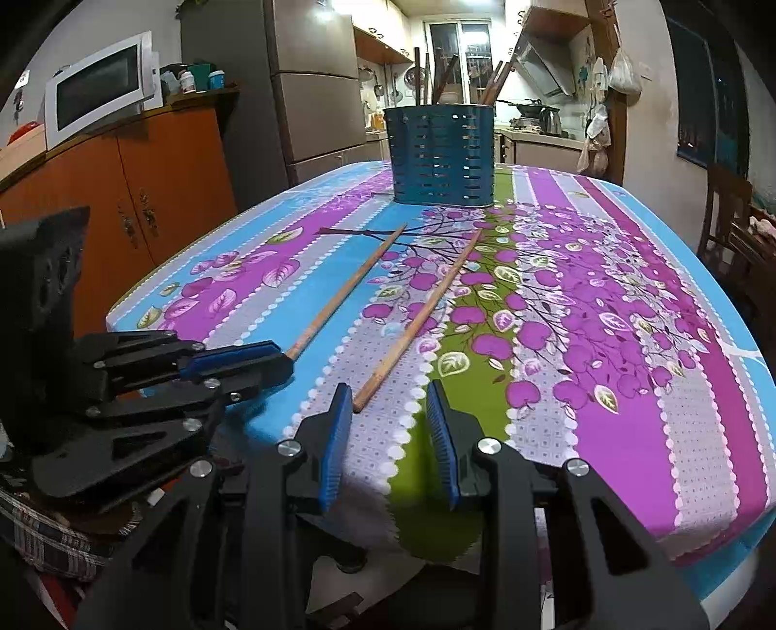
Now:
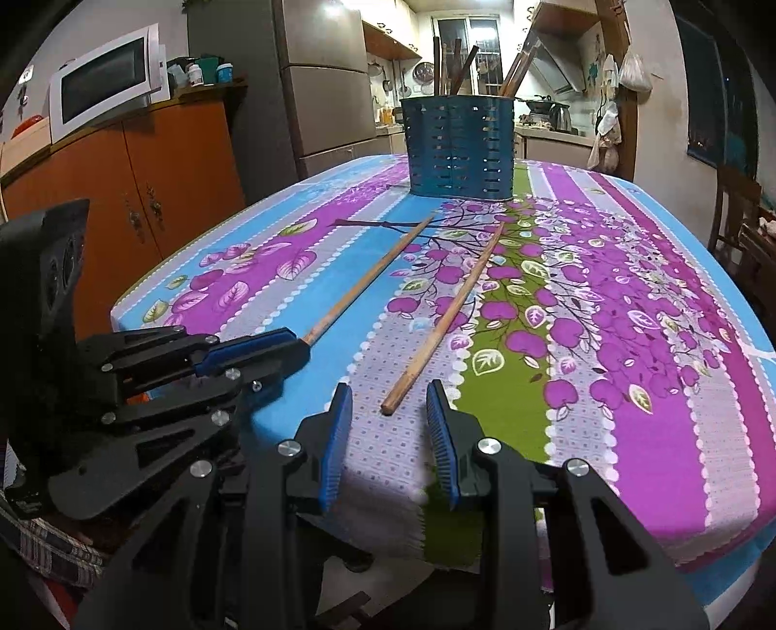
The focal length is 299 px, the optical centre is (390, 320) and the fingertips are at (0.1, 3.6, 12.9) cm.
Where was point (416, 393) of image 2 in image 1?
[384, 393]
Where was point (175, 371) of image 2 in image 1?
[163, 373]
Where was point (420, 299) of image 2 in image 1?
[393, 305]
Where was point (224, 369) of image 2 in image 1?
[204, 377]
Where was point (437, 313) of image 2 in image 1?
[408, 318]
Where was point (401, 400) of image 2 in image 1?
[370, 399]
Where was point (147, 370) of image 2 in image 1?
[137, 370]
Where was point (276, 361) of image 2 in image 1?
[256, 374]
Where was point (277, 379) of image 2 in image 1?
[257, 392]
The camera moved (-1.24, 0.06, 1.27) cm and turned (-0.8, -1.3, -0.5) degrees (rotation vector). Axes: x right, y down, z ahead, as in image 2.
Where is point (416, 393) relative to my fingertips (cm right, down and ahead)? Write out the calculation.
In image 1: (384, 393)
Lens distortion: small
With the camera's turn undone = (384, 393) rotated by (0.8, 1.3, 0.5) degrees = (390, 389)
Disparity in x = 390 - 416 = -26 px
Pixels from centre = 390 - 390 = 0 px
Depth = (focal length × move right - pixels from centre × move ahead) / disparity = (299 × (-1.24) - 0 × 1.27) / (-26) = (-370.76 - 0) / (-26) = -370.76 / (-26) = 14.3 cm
Right of the camera = (x - centre x) × depth / focal length = (416 - 390) × 14.3 / 299 = 1.2 cm
Down from the camera = (y - centre y) × depth / focal length = (393 - 320) × 14.3 / 299 = 3.5 cm
From the fingertips = (right, down, depth) - fingertips = (1.2, 3.5, 14.3) - (0.1, 3.6, 12.9) = (1.1, -0.1, 1.4) cm
Would the fingertips close on that exact spot? maybe
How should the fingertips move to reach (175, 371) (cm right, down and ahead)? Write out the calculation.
In image 1: (163, 373)
Lens distortion: too large to triangulate
Depth by eye ≈ 12.6 cm
Right of the camera ≈ -11.4 cm
Down from the camera ≈ 2.7 cm
From the fingertips = (right, down, depth) - fingertips = (-11.4, 2.7, 12.6) - (0.1, 3.6, 12.9) = (-11.5, -0.9, -0.3) cm
Would the fingertips close on that exact spot? no
